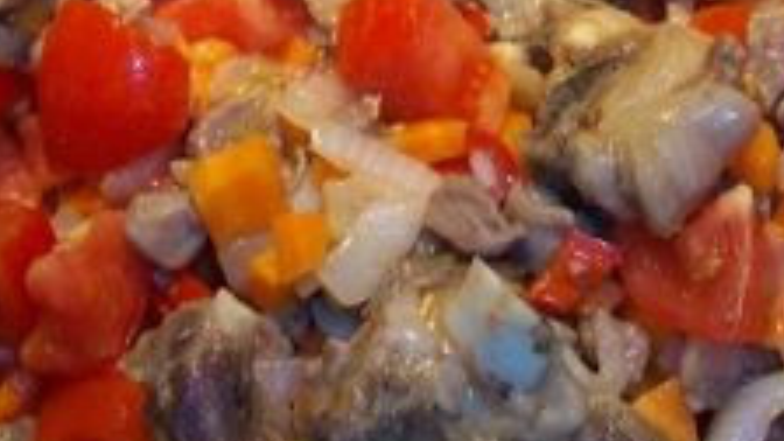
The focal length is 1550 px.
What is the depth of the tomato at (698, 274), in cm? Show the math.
Edge pixels: (737, 185), (737, 344)
True span: about 2.9 cm
Span in pixels = 344 - 185 = 159 px
Depth = focal length * true span / span in pixels = 1550 * 2.9 / 159 = 28.3 cm
